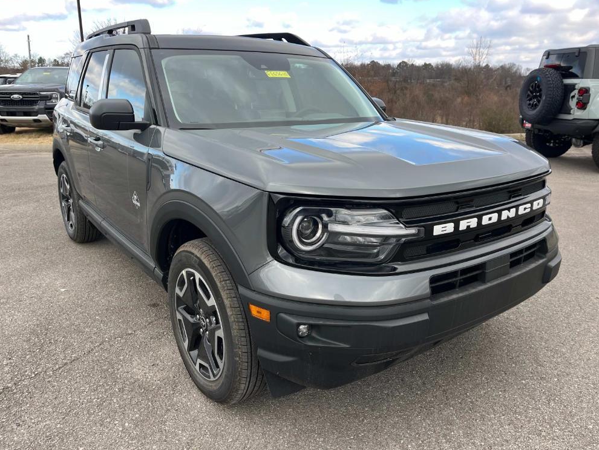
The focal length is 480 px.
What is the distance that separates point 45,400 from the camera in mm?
2454

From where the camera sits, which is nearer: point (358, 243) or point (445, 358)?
point (358, 243)

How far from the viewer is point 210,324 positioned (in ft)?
7.71

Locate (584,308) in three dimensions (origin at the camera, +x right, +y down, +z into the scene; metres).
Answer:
(2.05, 0.60, 3.47)

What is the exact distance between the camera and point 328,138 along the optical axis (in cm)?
247

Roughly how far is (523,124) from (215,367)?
910 centimetres

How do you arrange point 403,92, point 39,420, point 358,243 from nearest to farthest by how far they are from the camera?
point 358,243
point 39,420
point 403,92

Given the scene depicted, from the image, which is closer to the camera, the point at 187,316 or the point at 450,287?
the point at 450,287

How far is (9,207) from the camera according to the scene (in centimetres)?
644

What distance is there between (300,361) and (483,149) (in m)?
1.39

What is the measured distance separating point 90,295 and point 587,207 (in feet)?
20.5

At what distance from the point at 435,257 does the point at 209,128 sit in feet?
4.69

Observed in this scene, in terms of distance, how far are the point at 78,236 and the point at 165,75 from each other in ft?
8.37

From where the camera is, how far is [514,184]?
87.4 inches

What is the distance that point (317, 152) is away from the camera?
84.5 inches

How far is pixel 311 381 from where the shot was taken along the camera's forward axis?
1934mm

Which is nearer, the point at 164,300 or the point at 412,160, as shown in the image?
the point at 412,160

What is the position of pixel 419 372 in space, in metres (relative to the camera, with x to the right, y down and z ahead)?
(0.67, 0.83, 2.70)

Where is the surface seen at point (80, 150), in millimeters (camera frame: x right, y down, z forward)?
(-1813, -617, 3992)

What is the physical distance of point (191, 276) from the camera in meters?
2.41

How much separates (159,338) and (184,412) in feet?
2.63

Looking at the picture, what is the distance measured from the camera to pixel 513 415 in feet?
7.67

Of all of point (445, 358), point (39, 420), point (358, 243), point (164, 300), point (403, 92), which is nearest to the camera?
point (358, 243)
